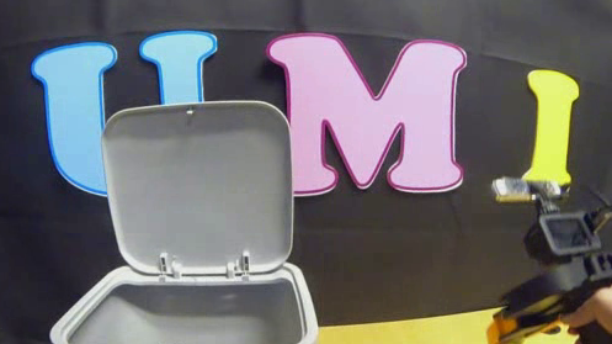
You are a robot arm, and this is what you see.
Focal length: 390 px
How about the lid, does it exceed 5 in across? Answer yes or no.
Answer: Yes.
